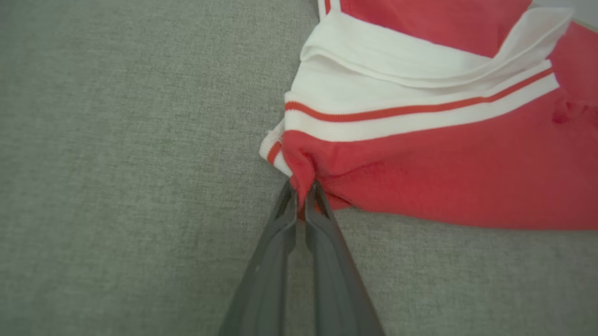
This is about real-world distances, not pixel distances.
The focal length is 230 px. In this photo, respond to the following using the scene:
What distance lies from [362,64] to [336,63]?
0.014 meters

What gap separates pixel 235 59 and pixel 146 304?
0.378 feet

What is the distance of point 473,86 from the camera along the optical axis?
128 mm

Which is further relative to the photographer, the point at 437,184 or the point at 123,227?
the point at 437,184

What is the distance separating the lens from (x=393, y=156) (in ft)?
0.353

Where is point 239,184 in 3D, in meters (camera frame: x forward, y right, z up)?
(0.096, -0.024, -0.010)

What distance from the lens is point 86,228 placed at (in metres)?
0.084

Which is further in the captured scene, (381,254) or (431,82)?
(431,82)

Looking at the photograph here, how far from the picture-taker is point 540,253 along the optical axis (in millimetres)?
103

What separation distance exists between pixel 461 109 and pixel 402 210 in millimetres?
69

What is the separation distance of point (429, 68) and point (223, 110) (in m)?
0.117

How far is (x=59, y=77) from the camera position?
106 millimetres

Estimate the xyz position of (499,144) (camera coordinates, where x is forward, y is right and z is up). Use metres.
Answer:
(0.117, 0.108, 0.009)

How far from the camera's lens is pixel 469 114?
0.120 metres

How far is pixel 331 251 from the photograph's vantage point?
6.5cm

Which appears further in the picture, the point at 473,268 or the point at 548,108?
the point at 548,108

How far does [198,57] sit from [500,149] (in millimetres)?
167

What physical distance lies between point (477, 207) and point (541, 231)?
0.137ft

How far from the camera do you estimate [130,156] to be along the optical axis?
9.5 centimetres

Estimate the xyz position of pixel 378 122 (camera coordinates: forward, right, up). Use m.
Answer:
(0.112, 0.040, 0.020)

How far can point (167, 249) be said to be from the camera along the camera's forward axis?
8.5 cm
